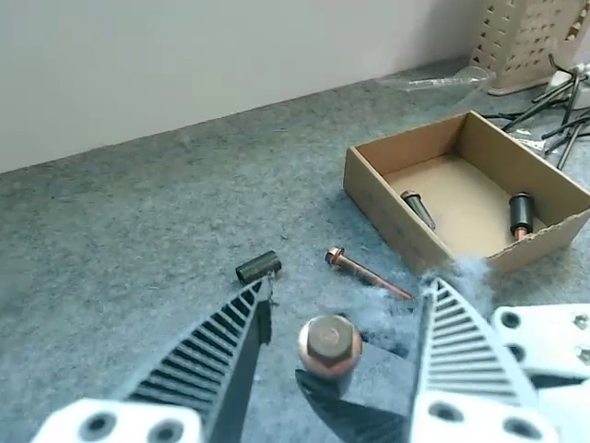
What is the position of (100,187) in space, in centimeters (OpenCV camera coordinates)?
(-19.6, -3.3, 42.1)

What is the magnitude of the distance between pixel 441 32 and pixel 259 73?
279 millimetres

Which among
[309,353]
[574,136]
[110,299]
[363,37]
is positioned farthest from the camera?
[363,37]

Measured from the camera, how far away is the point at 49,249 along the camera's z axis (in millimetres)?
364

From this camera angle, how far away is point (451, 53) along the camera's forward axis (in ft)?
2.051

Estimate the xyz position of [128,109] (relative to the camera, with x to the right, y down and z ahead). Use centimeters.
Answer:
(-18.2, -12.2, 45.7)

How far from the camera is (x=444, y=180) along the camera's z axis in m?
0.430

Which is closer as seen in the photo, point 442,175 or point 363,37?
point 442,175

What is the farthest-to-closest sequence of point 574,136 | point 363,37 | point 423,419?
1. point 363,37
2. point 574,136
3. point 423,419

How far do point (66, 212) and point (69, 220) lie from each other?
0.012 metres

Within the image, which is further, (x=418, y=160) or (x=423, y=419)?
(x=418, y=160)

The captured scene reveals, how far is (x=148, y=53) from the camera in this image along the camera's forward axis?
1.410 feet

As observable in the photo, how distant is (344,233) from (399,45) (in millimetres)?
330

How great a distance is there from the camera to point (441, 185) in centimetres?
42.4

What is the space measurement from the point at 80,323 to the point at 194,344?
258 mm

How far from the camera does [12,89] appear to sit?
0.394 metres

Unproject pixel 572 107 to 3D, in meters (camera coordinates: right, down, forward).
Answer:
(0.345, -0.140, 0.515)

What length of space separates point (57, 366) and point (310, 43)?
42.5 cm

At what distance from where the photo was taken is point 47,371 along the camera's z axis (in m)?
0.287

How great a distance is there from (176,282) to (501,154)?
330 millimetres

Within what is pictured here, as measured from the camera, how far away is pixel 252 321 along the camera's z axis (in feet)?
0.370

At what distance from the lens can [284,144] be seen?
47.6 cm

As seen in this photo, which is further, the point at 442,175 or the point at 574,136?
the point at 574,136
